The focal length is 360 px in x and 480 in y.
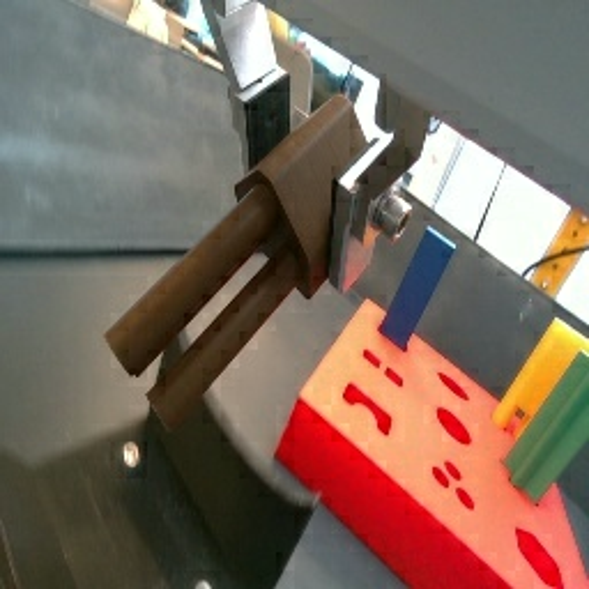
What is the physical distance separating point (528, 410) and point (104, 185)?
467 millimetres

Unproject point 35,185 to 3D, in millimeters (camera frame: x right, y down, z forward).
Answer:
(-226, -74, 319)

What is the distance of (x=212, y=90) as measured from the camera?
1.687 ft

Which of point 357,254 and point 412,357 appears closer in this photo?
point 357,254

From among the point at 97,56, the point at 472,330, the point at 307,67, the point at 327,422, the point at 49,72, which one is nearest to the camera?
the point at 327,422

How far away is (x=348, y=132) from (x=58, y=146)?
32.7 centimetres

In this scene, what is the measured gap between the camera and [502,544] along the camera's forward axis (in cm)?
24.9

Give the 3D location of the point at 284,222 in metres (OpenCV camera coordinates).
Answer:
(-0.001, -0.018, 0.120)

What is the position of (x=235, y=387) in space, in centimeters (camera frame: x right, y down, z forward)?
(-4.6, 6.2, 31.8)

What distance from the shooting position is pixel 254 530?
190 mm

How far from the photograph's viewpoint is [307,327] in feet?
1.475

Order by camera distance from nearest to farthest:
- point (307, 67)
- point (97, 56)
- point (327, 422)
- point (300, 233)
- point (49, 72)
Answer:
point (300, 233)
point (327, 422)
point (49, 72)
point (97, 56)
point (307, 67)

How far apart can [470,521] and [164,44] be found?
19.96 inches

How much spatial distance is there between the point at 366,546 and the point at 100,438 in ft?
0.636

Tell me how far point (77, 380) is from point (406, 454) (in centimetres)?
24.3

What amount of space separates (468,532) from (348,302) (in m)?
0.346

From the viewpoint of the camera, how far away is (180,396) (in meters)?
0.110

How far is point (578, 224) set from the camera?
0.500m

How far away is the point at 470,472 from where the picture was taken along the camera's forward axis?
29.3cm

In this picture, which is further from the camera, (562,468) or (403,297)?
(403,297)

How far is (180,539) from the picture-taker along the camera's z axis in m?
0.200

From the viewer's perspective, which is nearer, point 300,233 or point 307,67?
point 300,233

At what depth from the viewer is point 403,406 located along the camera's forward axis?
31.9 centimetres
